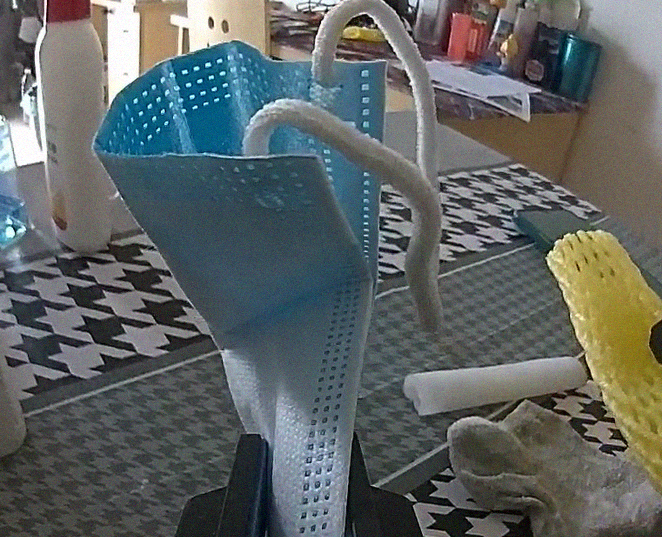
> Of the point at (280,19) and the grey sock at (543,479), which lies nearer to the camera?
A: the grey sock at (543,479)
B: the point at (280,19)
A
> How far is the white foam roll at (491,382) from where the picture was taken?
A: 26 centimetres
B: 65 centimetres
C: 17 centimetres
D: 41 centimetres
A
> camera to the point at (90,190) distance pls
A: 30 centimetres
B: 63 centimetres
A
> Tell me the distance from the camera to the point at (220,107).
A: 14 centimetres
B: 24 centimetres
A
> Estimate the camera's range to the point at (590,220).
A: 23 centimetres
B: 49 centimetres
B
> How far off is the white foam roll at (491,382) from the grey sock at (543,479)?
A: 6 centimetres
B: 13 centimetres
A
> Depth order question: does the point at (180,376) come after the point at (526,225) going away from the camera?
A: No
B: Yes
A
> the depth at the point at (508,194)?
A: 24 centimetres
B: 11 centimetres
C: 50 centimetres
C
